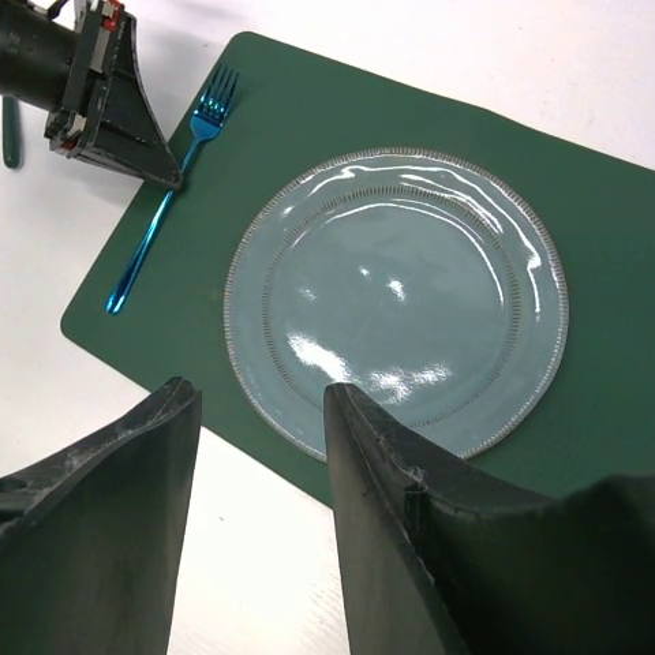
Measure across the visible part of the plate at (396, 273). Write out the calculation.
Real size ~ 22.3 cm
Edge pixels: (225, 306), (566, 300)
Apparent size = sqrt((566 - 225)**2 + (306 - 300)**2) = 341 px
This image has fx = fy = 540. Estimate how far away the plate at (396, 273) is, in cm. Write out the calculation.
Depth = focal length * real size / apparent size = 540 * 22.3 / 341 = 35.3 cm
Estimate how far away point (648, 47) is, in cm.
37.4
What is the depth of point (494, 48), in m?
0.400
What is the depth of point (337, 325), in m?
0.371
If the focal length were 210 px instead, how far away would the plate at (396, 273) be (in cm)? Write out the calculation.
Depth = focal length * real size / apparent size = 210 * 22.3 / 341 = 13.7 cm
